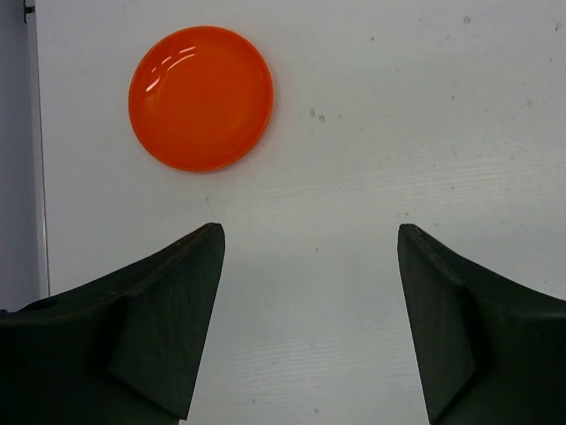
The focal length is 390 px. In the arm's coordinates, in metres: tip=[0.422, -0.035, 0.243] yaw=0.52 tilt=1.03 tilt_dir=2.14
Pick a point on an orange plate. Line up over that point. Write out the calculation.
Orange plate: pixel (202, 85)
Spot straight below the gripper: (338, 239)
Error right in the picture ≈ -0.137 m
Error up in the picture ≈ 0.156 m
Picture right, in the arm's axes = (cos(yaw), sin(yaw)) = (cos(0.52), sin(0.52)) = (0.868, 0.497)
Picture up, in the arm's axes = (-sin(yaw), cos(yaw)) = (-0.497, 0.868)
Move = error right × picture right + error up × picture up = -0.137 × (0.868, 0.497) + 0.156 × (-0.497, 0.868) = (-0.196, 0.067) m
New position = tip + move = (0.422, -0.035) + (-0.196, 0.067) = (0.226, 0.032) m
Length of the move = √((-0.196)² + 0.067²) = 0.207 m
Lined up before moving (within 0.02 m)? 0.207 ≥ 0.02, so no
